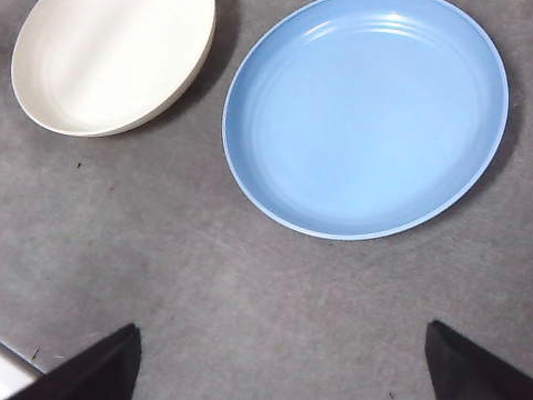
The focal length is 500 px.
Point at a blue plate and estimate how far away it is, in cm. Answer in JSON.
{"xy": [364, 119], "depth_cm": 36.8}
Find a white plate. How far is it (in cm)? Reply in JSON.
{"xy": [112, 45], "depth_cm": 46.1}
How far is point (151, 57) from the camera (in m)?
0.435
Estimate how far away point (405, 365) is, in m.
0.313
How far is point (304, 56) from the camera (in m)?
0.396
